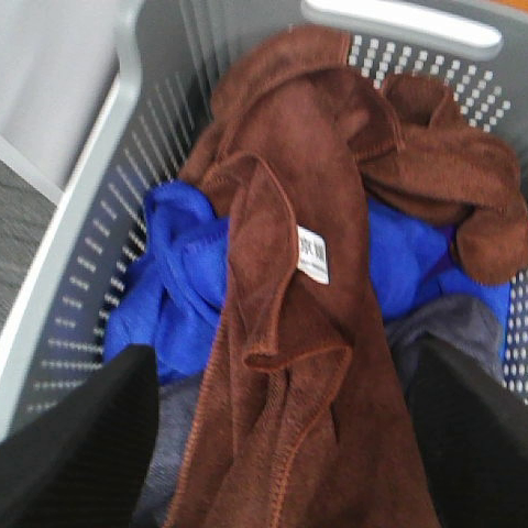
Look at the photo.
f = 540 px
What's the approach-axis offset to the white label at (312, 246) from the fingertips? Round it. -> I'd say 17 centimetres.
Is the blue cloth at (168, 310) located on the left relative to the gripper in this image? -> yes
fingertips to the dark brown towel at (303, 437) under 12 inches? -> yes
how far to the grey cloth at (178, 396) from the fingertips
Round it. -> My estimate: 20 centimetres.
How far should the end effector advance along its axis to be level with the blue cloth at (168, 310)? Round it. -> 19 centimetres more.
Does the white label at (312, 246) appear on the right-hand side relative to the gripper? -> yes
